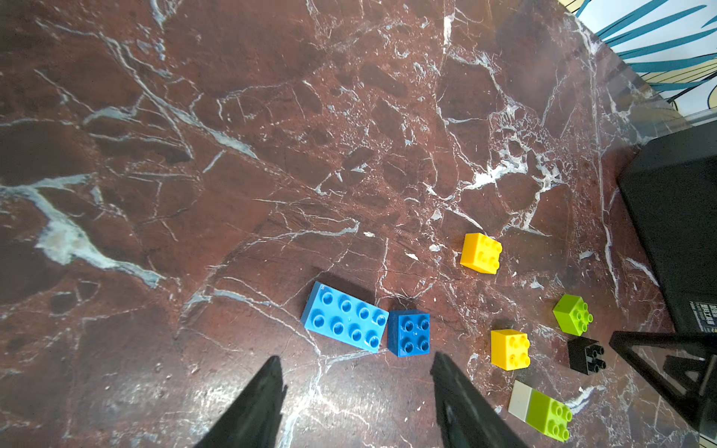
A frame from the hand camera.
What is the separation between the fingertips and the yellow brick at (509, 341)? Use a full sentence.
The yellow brick at (509, 341) is located 23.4cm from the end effector's fingertips.
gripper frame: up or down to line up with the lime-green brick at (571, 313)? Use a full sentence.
In the gripper's frame, pointing straight at the lime-green brick at (571, 313) requires the gripper to move down.
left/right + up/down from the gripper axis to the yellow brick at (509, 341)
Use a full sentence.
To line the gripper up with the yellow brick at (509, 341) in its own frame, it should move 15.7cm right and 13.0cm down.
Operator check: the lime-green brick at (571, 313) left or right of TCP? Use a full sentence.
The lateral correction needed for the lime-green brick at (571, 313) is to the right.
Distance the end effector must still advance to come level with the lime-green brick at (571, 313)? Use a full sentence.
The fingertips would come level with the lime-green brick at (571, 313) after a forward move of 15.9cm.
